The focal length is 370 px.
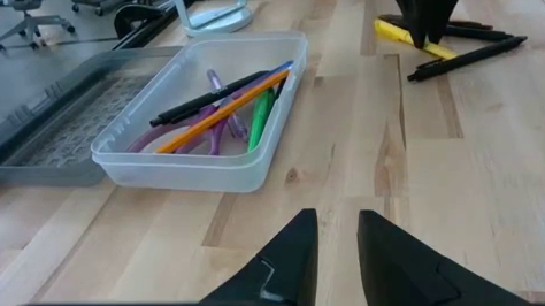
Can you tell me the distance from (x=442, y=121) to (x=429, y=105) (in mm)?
26

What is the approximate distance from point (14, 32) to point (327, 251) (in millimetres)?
4118

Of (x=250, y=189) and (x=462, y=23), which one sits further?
(x=462, y=23)

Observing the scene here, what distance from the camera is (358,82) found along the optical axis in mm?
367

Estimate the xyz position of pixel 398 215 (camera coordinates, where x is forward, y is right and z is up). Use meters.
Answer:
(0.230, 0.080, -0.040)

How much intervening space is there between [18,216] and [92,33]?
340.8cm

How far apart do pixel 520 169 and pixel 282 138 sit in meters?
0.180

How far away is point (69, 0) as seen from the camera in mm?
3740

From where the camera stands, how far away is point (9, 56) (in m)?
3.202

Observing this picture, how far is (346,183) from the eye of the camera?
0.860ft

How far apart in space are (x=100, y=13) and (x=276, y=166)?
13.150ft

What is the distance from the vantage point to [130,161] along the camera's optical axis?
0.881 ft

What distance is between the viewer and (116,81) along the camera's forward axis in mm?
464

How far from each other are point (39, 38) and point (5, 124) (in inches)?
139.20

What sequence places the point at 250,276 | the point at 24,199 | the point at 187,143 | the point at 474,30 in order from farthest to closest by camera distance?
the point at 474,30 > the point at 24,199 > the point at 187,143 > the point at 250,276

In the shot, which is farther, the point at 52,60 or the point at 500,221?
the point at 52,60

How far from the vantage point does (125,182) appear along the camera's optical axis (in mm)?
290

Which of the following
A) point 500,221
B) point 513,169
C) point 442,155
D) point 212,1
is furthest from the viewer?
point 212,1

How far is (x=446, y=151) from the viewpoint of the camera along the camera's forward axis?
0.267 meters

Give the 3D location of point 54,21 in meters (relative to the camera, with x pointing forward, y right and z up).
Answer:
(3.346, -1.853, 1.124)

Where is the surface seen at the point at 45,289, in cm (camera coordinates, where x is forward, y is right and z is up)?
(24.2, -14.1, -8.5)

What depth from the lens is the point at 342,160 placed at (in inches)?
11.11

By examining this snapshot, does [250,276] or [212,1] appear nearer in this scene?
[250,276]
